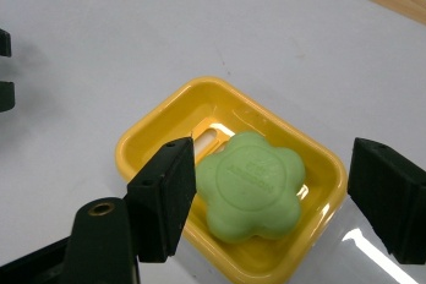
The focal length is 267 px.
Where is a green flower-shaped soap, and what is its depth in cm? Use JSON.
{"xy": [250, 184], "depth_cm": 14.2}
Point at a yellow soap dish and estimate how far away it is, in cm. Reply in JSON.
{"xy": [143, 137], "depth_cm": 17.6}
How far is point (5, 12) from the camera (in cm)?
28.4
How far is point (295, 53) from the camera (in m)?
0.256
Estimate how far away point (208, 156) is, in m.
0.154
